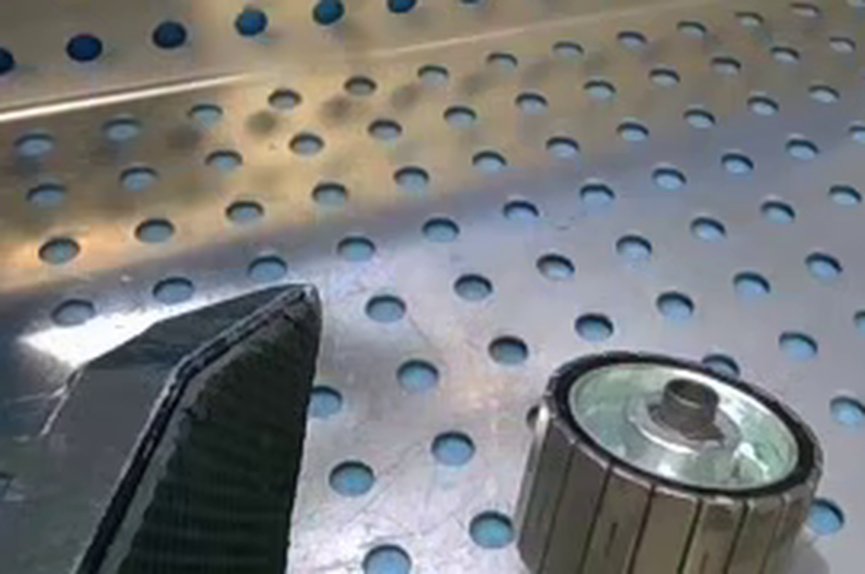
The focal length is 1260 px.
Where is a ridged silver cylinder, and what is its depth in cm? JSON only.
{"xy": [668, 559], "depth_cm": 14.4}
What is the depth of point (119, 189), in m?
0.21
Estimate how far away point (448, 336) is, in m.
0.20
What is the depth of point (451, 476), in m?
0.18
